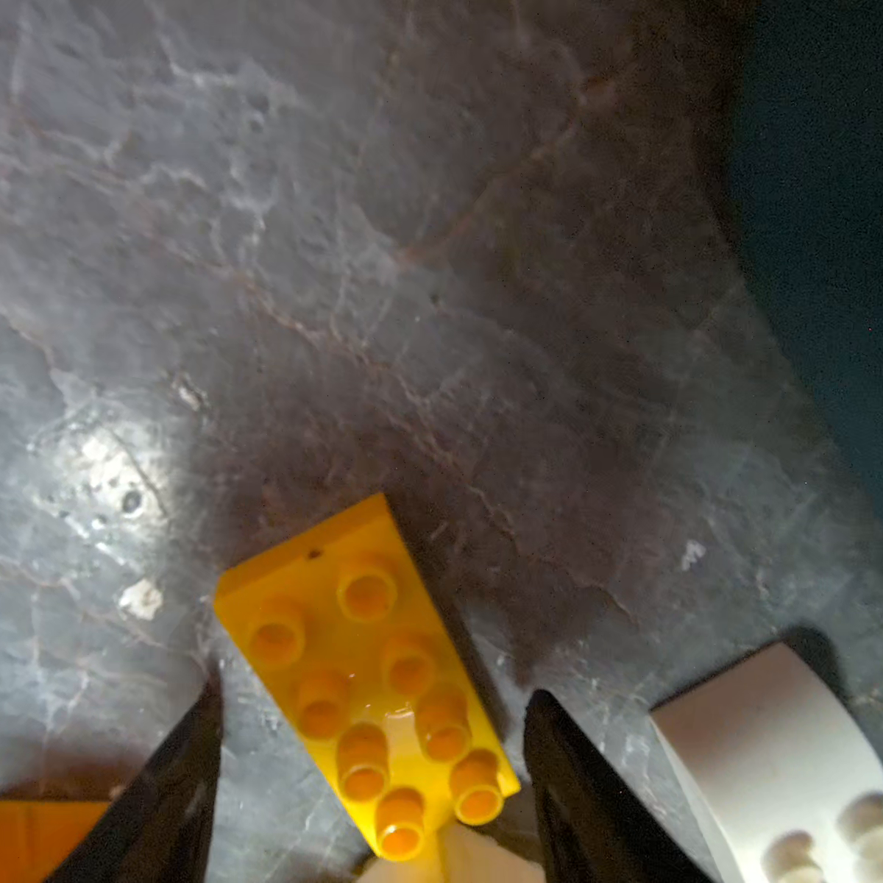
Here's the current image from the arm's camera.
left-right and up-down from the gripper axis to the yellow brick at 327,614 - left by 0.7 cm, then up by 2.7 cm
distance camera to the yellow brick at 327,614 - 8.1 cm
